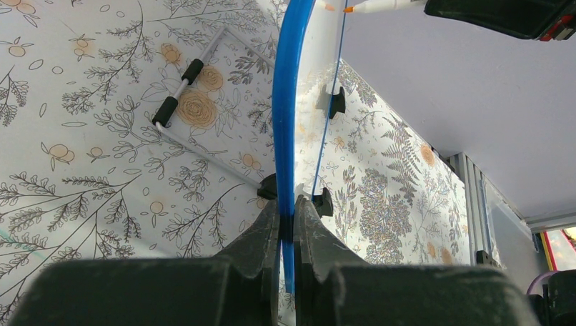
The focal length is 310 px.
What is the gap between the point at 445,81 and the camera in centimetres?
51.8

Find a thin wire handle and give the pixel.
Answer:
[181,88]

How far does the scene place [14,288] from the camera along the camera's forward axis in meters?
0.163

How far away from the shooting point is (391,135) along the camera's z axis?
475 millimetres

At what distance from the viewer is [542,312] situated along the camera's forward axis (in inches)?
15.42

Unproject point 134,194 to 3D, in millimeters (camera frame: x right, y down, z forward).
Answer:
(-108, 22, 217)

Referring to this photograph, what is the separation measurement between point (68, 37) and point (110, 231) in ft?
0.484

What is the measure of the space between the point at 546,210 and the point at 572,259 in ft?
0.660

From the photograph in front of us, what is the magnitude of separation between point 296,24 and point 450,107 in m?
0.569

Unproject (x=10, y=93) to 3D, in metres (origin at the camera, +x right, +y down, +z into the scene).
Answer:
(-0.173, -0.043, 0.195)

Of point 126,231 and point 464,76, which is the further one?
point 464,76

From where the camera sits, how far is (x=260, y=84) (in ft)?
1.097

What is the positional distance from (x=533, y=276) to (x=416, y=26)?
1.883ft

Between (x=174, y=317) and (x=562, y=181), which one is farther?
(x=562, y=181)

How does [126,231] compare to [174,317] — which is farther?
[126,231]

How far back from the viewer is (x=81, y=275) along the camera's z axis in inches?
1.33

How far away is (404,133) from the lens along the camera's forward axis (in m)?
0.503

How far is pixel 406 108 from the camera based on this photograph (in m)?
0.572
